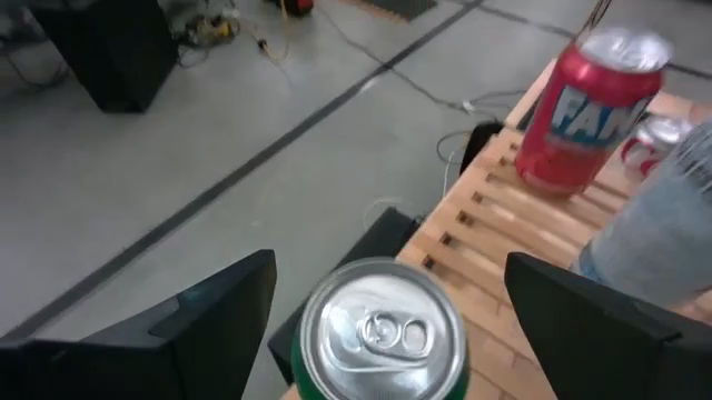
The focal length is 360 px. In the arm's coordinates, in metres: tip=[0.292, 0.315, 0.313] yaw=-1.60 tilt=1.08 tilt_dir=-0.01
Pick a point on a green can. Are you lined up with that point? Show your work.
Green can: pixel (382, 332)
Spot straight below the gripper: (390, 299)
Gap right in the picture ≈ -0.003 m
Gap up in the picture ≈ -0.012 m
Picture right, in the arm's axes = (cos(yaw), sin(yaw)) = (cos(-1.60), sin(-1.60)) = (-0.029, -1.000)
Picture up, in the arm's axes = (-sin(yaw), cos(yaw)) = (1.000, -0.029)
Move = gap right * picture right + gap up * picture up = -0.003 * (-0.029, -1.000) + (-0.012) * (1.000, -0.029) = (-0.012, 0.003) m
Goal = tip + move = (0.292, 0.315) + (-0.012, 0.003) = (0.280, 0.318) m
Distance to move = sqrt((-0.012)^2 + 0.003^2) = 0.012 m
Lined up (within 0.02 m)? 0.012 < 0.02, so yes
